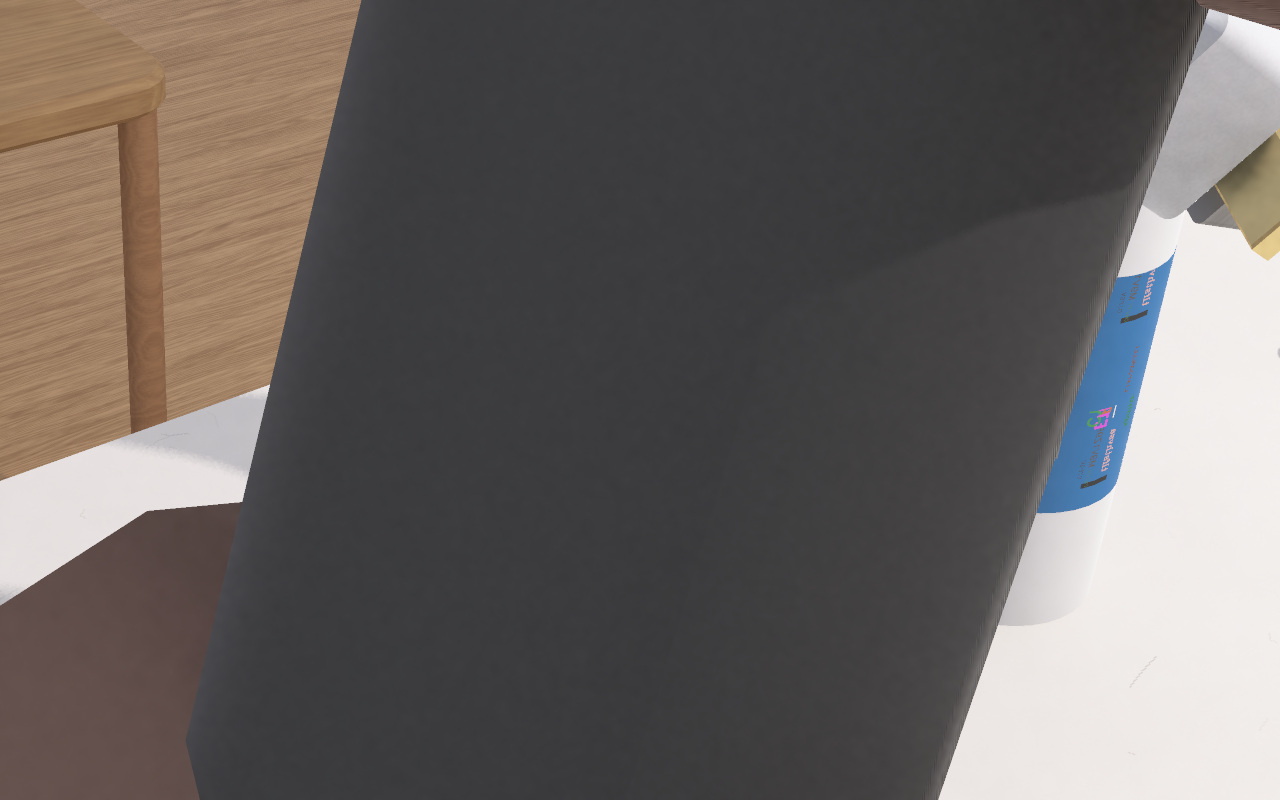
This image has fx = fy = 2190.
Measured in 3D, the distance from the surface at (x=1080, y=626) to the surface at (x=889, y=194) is 0.479 m.
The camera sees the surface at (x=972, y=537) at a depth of 0.191 m.
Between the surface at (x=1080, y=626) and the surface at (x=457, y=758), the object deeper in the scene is the surface at (x=1080, y=626).
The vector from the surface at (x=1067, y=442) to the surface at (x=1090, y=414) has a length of 0.010 m.
